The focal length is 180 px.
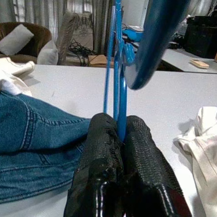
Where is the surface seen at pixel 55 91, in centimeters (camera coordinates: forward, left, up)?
(44.7, 13.1, 4.1)

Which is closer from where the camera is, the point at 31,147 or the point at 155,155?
the point at 155,155

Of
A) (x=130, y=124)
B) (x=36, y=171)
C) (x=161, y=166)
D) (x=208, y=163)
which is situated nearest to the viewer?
(x=161, y=166)

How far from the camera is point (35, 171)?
0.711 feet

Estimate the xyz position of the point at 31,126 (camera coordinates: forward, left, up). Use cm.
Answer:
(21.4, 9.3, -2.1)

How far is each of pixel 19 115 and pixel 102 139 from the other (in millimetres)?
172

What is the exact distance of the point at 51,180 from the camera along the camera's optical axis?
222 millimetres

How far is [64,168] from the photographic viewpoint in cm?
23.5

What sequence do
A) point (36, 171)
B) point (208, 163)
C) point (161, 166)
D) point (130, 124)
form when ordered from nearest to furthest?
point (161, 166), point (130, 124), point (36, 171), point (208, 163)

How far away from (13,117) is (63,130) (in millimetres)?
63

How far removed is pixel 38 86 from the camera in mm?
462

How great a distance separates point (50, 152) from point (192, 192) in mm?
195

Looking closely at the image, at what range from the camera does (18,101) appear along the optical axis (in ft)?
0.69

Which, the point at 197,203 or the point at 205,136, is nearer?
the point at 197,203

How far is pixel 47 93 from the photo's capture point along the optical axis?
17.10 inches

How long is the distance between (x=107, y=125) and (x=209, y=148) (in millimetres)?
262

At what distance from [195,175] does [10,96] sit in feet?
0.93

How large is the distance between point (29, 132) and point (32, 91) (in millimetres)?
253

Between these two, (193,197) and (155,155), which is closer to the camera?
(155,155)

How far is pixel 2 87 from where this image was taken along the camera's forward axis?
0.24m

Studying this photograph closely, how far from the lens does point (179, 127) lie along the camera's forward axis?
1.214ft

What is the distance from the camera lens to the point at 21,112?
208mm

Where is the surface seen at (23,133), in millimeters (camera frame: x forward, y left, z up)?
(210, 100, -30)
